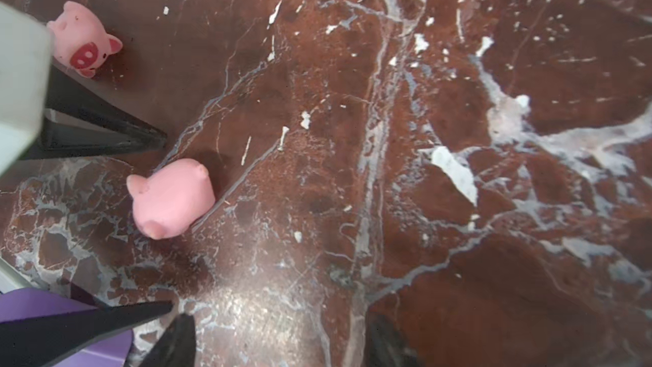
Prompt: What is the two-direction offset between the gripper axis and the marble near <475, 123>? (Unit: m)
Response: Right by 0.094 meters, up by 0.021 meters

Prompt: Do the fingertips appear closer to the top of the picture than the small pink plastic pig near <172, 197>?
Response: No

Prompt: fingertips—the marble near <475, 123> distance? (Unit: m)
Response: 0.126 meters

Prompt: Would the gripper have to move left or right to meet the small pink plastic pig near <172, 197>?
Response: Left

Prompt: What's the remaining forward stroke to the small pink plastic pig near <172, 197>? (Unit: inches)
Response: 2.9 inches

